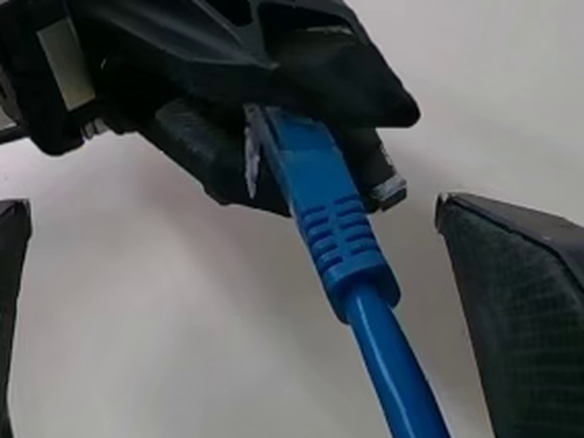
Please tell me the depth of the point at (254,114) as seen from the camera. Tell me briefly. 0.126 m or so.
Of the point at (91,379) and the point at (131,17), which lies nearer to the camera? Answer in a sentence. It looks like the point at (131,17) is nearer.
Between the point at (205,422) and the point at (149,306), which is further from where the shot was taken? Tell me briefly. The point at (149,306), I'd say.
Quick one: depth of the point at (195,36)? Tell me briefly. About 0.127 m from the camera.
